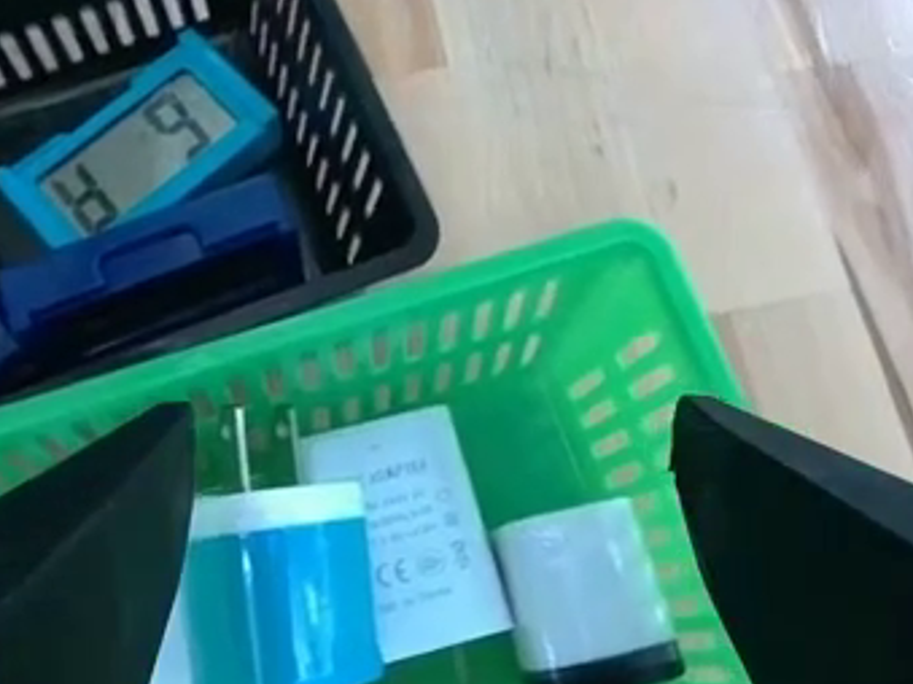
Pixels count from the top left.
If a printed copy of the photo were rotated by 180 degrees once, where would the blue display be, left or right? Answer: right
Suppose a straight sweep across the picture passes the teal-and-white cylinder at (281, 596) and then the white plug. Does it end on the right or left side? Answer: right
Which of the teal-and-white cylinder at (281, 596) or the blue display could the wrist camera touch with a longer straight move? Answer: the blue display
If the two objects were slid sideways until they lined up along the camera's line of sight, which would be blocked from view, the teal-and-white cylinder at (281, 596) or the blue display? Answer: the blue display
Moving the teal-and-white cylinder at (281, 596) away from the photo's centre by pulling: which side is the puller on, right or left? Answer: left
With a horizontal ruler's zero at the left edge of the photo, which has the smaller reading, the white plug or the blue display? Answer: the blue display
